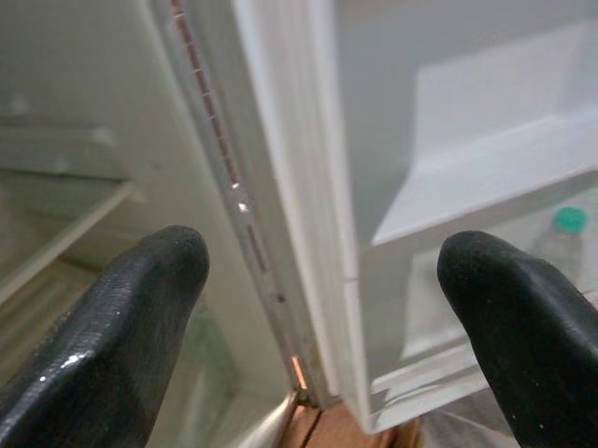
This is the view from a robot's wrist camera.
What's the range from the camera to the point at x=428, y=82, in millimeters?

311 millimeters

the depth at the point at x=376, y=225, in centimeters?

31.3 centimeters

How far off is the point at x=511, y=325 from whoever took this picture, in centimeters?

7.4 centimeters

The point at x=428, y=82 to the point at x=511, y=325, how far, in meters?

0.279 meters

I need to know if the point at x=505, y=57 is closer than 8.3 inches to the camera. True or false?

false

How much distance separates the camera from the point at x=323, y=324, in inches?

15.8 inches

